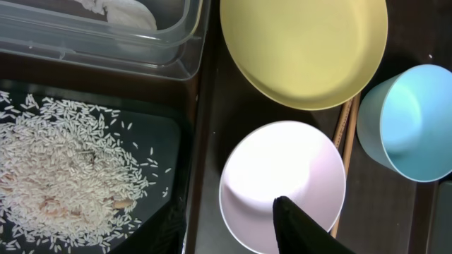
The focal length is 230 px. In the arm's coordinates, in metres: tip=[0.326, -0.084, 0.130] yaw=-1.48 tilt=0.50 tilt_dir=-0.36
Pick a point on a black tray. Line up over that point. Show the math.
Black tray: at (160, 130)
Where the gripper would land: (194, 160)
Error right in the image ~ -0.033 m
Error up in the image ~ 0.028 m
Image right, in the arm's axes = (cos(yaw), sin(yaw)) = (cos(-1.48), sin(-1.48)) = (0.091, -0.996)
Image up, in the arm's axes = (-sin(yaw), cos(yaw)) = (0.996, 0.091)
Move = error right * image right + error up * image up = -0.033 * (0.091, -0.996) + 0.028 * (0.996, 0.091) = (0.025, 0.035) m
Target = tip + move = (0.326, -0.084) + (0.025, 0.035) = (0.351, -0.049) m
Distance to move = sqrt(0.025**2 + 0.035**2) = 0.043 m
Lined up before the move (within 0.02 m)? 0.043 >= 0.02, so no
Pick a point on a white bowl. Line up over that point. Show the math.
White bowl: at (284, 161)
Where the gripper would land: (194, 160)
Error right in the image ~ 0.095 m
Error up in the image ~ -0.004 m
Image right, in the arm's axes = (cos(yaw), sin(yaw)) = (cos(-1.48), sin(-1.48)) = (0.091, -0.996)
Image up, in the arm's axes = (-sin(yaw), cos(yaw)) = (0.996, 0.091)
Move = error right * image right + error up * image up = 0.095 * (0.091, -0.996) + (-0.004) * (0.996, 0.091) = (0.005, -0.095) m
Target = tip + move = (0.326, -0.084) + (0.005, -0.095) = (0.331, -0.179) m
Distance to move = sqrt(0.005**2 + (-0.095)**2) = 0.095 m
Lined up before the move (within 0.02 m)? 0.095 >= 0.02, so no
